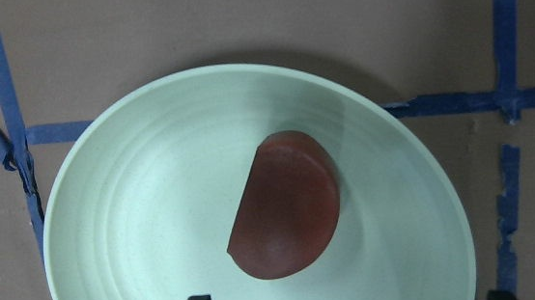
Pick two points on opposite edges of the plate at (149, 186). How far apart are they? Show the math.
Actual size ≈ 18.8 cm
Edges: (46, 219), (465, 219)
Apparent size = 465 - 46 = 419 px
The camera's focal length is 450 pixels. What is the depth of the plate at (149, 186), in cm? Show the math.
Distance from the camera = focal length · actual size / apparent size = 450 · 18.8 / 419 = 20.2 cm
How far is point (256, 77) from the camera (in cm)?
18.7
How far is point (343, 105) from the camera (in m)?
0.189
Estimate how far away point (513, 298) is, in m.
0.138
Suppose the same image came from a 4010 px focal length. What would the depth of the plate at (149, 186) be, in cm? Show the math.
Distance from the camera = focal length · actual size / apparent size = 4010 · 18.8 / 419 = 179.9 cm
